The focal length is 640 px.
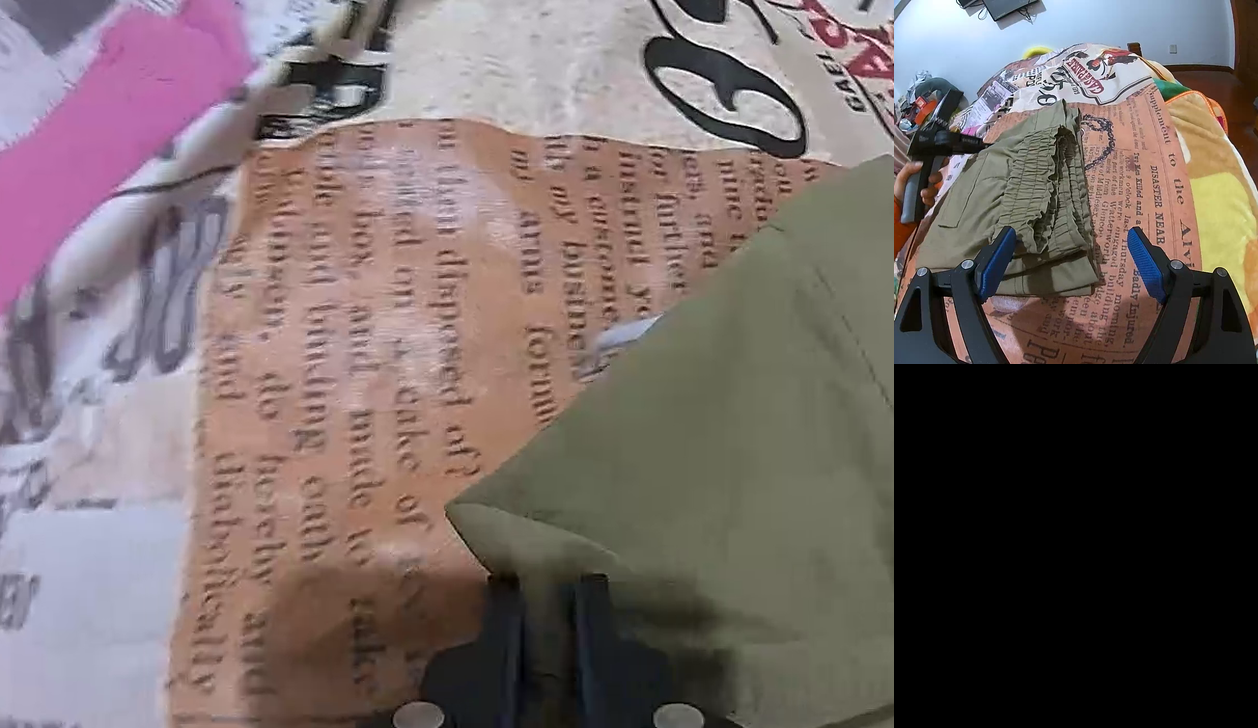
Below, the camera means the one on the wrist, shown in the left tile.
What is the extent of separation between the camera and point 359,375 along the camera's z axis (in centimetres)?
15.1

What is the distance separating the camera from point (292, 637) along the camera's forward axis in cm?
11.3

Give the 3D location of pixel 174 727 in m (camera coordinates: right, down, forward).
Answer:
(-0.056, 0.068, 0.102)

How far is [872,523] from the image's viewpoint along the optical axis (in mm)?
112

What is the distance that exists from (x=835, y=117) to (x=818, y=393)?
0.13m

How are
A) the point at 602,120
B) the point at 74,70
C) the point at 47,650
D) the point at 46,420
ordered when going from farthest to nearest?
the point at 74,70 > the point at 602,120 > the point at 46,420 > the point at 47,650

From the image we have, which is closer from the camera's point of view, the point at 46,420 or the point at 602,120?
the point at 46,420

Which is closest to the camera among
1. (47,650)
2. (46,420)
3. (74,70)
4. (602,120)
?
(47,650)

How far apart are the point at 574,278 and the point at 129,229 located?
12.3 cm

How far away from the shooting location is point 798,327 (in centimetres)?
13.8

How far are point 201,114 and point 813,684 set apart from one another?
20.2 centimetres

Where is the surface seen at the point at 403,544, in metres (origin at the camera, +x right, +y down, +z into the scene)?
(-0.009, 0.036, 0.125)

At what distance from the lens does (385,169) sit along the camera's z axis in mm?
169

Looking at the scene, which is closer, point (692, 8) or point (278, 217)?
point (278, 217)

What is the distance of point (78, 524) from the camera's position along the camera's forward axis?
129mm

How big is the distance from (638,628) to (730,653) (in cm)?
1.9

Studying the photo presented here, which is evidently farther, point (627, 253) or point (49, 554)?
point (627, 253)

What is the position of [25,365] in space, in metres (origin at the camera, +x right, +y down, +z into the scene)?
(-0.121, -0.003, 0.154)

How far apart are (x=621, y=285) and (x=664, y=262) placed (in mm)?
16

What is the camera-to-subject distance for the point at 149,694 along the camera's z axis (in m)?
0.10

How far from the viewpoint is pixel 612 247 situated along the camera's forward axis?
167 mm

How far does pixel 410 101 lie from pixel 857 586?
171mm

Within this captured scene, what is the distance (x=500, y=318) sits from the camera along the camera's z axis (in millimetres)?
158
